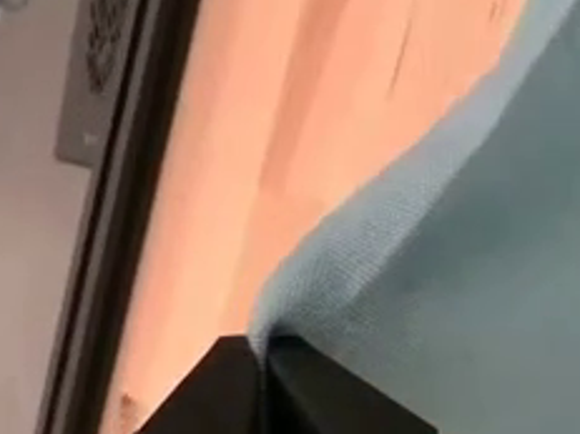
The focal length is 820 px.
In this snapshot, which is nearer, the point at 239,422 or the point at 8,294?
the point at 239,422

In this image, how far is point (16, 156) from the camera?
1.799 m

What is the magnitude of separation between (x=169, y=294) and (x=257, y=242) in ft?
0.163

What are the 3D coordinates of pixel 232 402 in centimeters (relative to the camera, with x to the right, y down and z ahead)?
(-0.6, 1.9, 8.1)

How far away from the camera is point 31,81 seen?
1781 millimetres

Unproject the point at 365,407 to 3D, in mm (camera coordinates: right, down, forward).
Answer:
(7, 19, 82)

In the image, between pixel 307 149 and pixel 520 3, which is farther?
pixel 307 149

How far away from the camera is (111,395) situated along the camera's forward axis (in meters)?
0.337

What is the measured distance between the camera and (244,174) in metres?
0.299

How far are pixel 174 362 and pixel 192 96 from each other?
10.5 centimetres

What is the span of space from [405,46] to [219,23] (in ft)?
0.276

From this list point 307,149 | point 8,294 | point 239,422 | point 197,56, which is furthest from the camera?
point 8,294

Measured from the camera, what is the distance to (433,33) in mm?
255

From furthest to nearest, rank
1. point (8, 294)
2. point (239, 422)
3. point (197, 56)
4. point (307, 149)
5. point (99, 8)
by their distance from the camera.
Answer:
1. point (8, 294)
2. point (99, 8)
3. point (197, 56)
4. point (307, 149)
5. point (239, 422)

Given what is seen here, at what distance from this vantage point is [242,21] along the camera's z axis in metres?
0.305

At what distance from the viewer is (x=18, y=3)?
6.036ft

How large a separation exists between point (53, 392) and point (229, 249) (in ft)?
0.354

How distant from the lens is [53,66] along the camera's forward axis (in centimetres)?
172.6

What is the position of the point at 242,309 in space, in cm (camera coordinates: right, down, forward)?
(-1.8, 3.4, 29.5)

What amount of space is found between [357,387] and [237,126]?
0.224 meters

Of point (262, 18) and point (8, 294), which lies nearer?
point (262, 18)

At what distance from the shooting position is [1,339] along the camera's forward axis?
179.1 centimetres

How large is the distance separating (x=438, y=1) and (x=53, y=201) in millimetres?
1542
